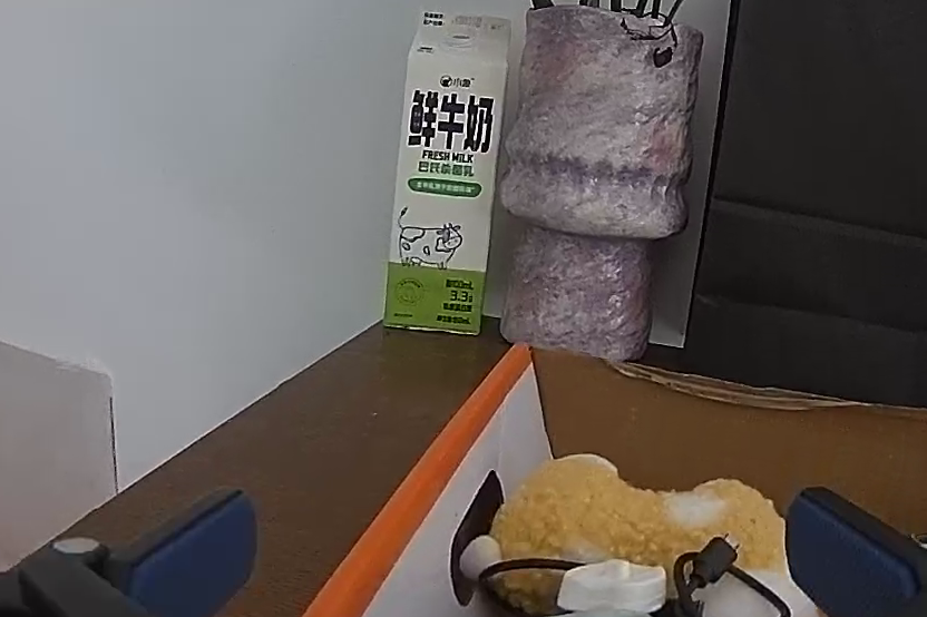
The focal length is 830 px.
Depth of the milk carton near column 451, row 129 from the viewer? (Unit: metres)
0.586 m
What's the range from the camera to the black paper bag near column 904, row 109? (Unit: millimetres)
503 mm
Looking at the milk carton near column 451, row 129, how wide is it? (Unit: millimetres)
71 mm
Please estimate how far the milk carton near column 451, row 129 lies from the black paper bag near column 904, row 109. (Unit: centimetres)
31.5 cm
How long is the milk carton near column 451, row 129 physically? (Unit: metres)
0.232 m
